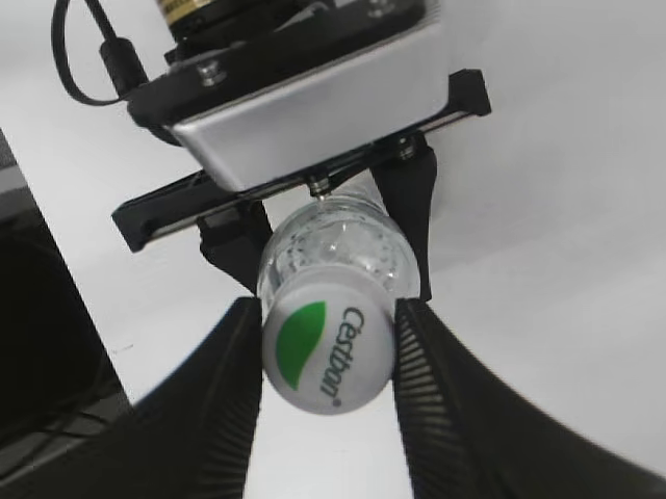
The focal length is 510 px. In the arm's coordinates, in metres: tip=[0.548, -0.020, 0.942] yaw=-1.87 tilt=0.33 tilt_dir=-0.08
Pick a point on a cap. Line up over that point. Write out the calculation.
Cap: pixel (328, 357)
Going straight down, the gripper lands at: (330, 337)
Offset right in the picture ≈ 0.000 m
Offset up in the picture ≈ 0.001 m
Picture right, in the arm's axes = (cos(yaw), sin(yaw)) = (cos(-1.87), sin(-1.87)) = (-0.295, -0.956)
Picture up, in the arm's axes = (-sin(yaw), cos(yaw)) = (0.956, -0.295)
Move = offset right * picture right + offset up * picture up = 0.000 * (-0.295, -0.956) + 0.001 * (0.956, -0.295) = (0.001, 0.000) m
New position = tip + move = (0.548, -0.020) + (0.001, 0.000) = (0.549, -0.020) m
Distance to move = sqrt(0.001^2 + 0.000^2) = 0.001 m
Lined up before the move (within 0.02 m)? 0.001 < 0.02, so yes
